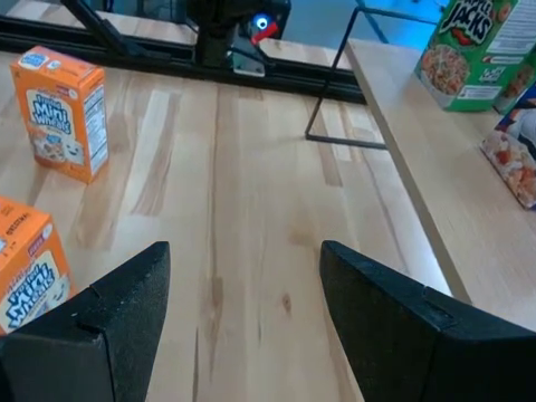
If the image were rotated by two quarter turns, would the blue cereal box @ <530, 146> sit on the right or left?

left

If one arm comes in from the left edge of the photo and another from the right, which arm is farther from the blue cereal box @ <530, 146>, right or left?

left

